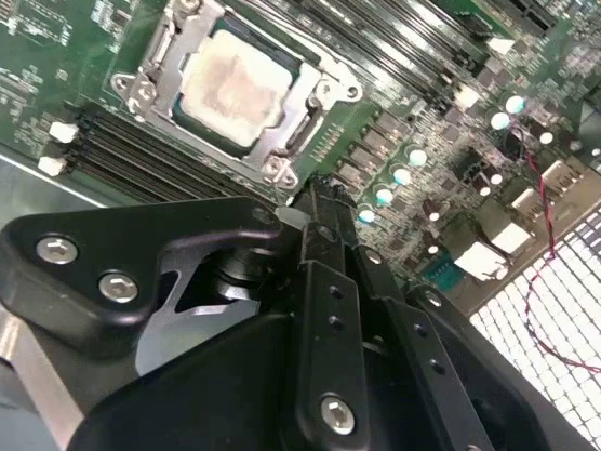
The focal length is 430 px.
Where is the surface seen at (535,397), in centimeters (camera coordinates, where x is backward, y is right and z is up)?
(-9.3, 5.1, -3.7)

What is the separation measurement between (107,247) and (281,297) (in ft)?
0.140

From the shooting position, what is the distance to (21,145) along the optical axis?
0.217m

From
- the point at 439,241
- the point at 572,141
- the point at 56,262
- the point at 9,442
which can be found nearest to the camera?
the point at 56,262

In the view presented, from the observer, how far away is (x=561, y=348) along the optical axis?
0.593 feet

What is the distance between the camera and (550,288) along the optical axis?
0.199 meters

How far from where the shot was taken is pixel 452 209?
0.781 ft

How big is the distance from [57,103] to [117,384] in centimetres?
18.6

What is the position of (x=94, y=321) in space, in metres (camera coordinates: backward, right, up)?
(-0.063, -0.031, -0.014)

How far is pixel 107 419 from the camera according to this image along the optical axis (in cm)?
5.4

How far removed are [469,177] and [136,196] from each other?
0.175 metres

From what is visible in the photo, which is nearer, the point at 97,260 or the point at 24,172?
the point at 97,260

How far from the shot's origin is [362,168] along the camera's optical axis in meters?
0.223

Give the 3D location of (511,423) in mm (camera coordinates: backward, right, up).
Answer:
(-89, 44, -41)

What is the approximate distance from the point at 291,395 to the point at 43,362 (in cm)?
3.8

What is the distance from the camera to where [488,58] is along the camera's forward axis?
18.8 centimetres

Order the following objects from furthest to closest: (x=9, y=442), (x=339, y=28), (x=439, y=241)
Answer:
(x=9, y=442), (x=439, y=241), (x=339, y=28)

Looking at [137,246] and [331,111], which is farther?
[331,111]

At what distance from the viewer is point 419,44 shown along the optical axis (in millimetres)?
189

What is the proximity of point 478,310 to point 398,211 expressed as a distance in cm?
6.8

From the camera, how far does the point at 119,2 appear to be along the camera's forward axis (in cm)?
18.2

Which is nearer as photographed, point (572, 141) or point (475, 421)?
point (475, 421)
